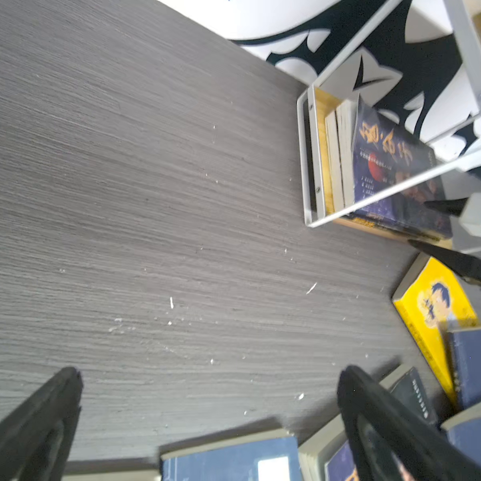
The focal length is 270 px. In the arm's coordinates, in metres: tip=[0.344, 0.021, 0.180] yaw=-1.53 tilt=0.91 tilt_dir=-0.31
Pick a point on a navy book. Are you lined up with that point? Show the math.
Navy book: at (261, 459)
Where the gripper would land if lowered vertically: (128, 360)
Gap right in the image ≈ 0.124 m
Gap up in the image ≈ -0.080 m
Image right, in the arm's axes = (cos(yaw), sin(yaw)) = (cos(-1.53), sin(-1.53)) = (0.041, -0.999)
Image up, in the arm's axes = (-sin(yaw), cos(yaw)) = (0.999, 0.041)
Move = gap right × image right + gap up × image up = 0.124 × (0.041, -0.999) + (-0.080) × (0.999, 0.041) = (-0.075, -0.127) m
New position = tip + move = (0.344, 0.021) + (-0.075, -0.127) = (0.269, -0.106) m
Length of the move = √((-0.075)² + (-0.127)²) = 0.147 m
Lined up (within 0.02 m)? 0.147 ≥ 0.02, so no
